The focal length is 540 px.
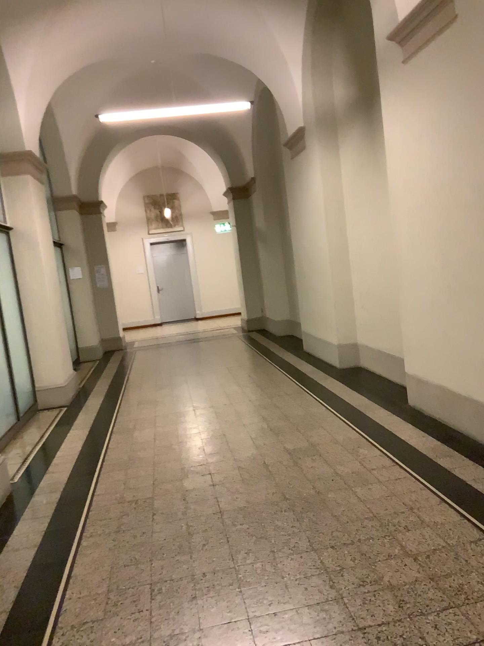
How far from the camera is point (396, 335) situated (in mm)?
4934

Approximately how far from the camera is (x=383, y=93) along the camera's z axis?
4.54 meters

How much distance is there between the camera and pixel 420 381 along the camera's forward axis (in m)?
4.47

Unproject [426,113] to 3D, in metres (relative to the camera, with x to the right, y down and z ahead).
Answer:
(1.33, -1.45, 3.86)

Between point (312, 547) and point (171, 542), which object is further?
point (171, 542)

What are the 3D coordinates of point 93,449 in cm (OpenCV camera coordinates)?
(-124, 112, 452)

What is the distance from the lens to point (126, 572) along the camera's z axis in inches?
104

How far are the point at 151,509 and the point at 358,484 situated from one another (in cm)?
128

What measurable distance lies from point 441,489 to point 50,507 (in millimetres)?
2434

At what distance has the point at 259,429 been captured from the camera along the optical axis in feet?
15.2

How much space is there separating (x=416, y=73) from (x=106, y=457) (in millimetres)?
3764

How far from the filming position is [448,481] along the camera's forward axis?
317cm

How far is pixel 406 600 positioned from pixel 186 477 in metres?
1.89

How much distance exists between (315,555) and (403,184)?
3.04 m

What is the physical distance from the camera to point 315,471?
3.57 metres

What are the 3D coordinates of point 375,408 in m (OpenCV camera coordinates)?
(1.19, 0.82, 4.73)

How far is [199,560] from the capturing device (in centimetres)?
266

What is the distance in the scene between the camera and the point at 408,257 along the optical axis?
4.46m

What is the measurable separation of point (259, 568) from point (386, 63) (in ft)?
13.0
